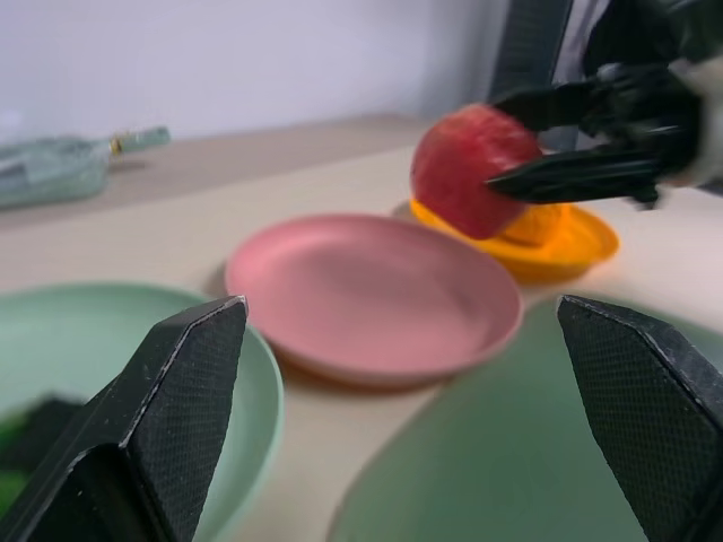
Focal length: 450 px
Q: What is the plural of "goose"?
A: The plural of "goose" is "geese".
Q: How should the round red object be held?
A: Grip it gently but firmly around its widest part so it doesn't slip or get crushed.
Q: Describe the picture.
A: A black robot gripper holds a round red object above a pale table with several colored plates, while another gripper's dark jaws show in the foreground.
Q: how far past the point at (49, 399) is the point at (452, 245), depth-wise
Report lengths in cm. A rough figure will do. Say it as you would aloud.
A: Sixteen centimetres
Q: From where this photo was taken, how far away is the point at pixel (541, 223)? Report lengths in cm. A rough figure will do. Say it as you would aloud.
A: Thirty-nine centimetres
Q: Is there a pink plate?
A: Yes, a pink plate is on the table.
